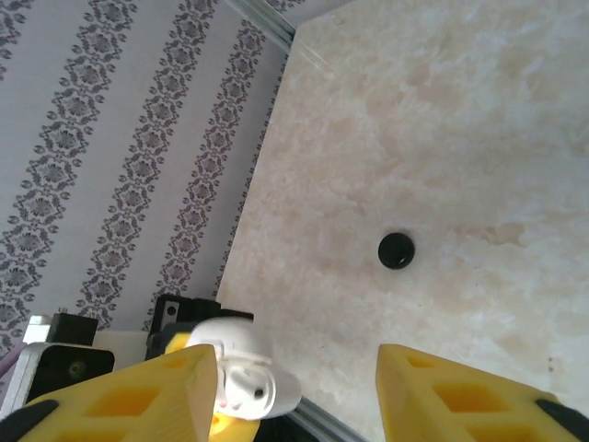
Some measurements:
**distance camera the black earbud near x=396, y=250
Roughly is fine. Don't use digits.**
forty-seven centimetres

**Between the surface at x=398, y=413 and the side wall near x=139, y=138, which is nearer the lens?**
the surface at x=398, y=413

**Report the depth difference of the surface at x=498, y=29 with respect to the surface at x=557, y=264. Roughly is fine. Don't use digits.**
eleven centimetres

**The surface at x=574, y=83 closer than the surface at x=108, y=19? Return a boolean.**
true

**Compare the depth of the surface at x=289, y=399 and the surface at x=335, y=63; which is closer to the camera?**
the surface at x=289, y=399

